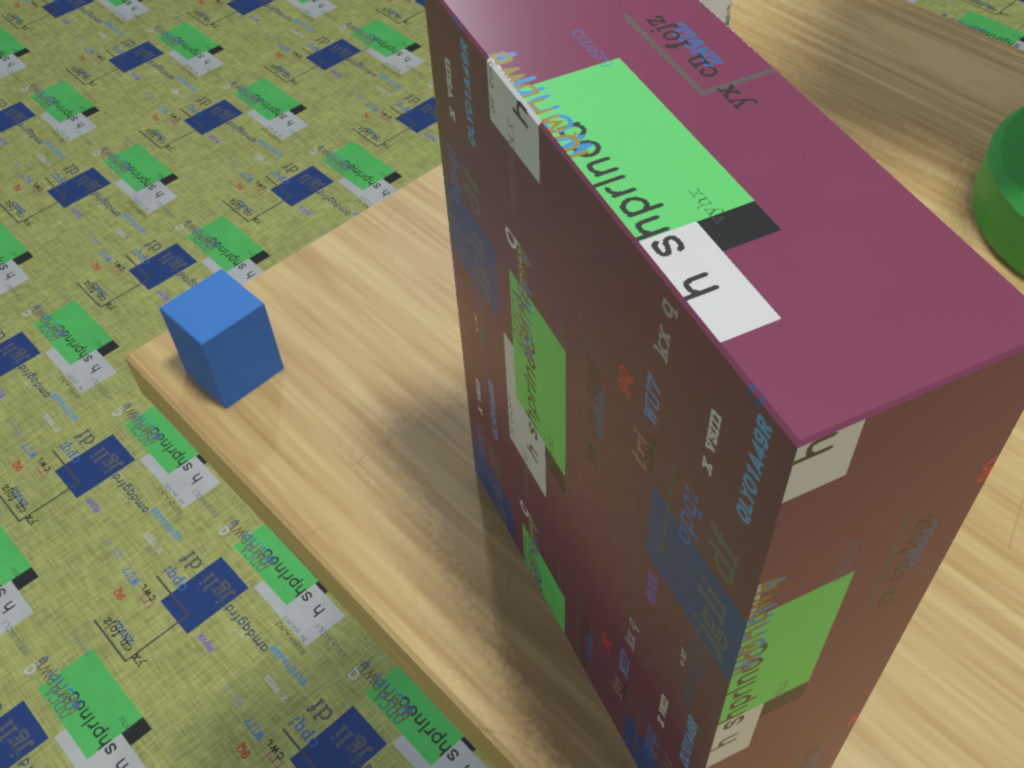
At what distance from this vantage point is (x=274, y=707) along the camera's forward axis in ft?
4.25

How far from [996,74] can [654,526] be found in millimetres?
474

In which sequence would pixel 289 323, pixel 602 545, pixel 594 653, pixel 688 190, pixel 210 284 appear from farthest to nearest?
pixel 289 323, pixel 210 284, pixel 594 653, pixel 602 545, pixel 688 190

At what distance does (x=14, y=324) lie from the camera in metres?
1.72

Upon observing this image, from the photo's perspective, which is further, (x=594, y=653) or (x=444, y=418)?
(x=444, y=418)

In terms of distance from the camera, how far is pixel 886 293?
0.655 feet

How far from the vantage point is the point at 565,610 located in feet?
1.26

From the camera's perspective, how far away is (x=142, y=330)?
5.584ft

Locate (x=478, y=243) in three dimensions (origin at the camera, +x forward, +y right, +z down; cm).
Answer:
(31.7, -1.0, -4.2)

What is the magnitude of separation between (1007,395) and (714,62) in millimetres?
101

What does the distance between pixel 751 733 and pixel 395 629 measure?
0.518 feet

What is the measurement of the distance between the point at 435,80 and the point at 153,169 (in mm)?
1803

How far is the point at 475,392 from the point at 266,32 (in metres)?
2.04

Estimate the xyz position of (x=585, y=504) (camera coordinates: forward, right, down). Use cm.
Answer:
(31.0, 2.1, 3.5)

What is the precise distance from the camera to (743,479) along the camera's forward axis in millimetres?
203

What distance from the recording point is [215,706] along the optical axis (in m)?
1.30

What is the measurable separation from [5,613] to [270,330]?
1.12 m

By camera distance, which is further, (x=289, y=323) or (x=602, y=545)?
(x=289, y=323)

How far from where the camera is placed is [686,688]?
28.3 centimetres

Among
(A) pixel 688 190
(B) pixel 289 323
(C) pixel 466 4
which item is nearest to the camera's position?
(A) pixel 688 190

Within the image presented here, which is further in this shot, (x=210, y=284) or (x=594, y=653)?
(x=210, y=284)

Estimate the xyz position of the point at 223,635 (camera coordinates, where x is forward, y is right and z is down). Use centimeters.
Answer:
(135.9, -36.6, 31.9)

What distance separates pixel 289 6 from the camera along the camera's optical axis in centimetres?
229.2
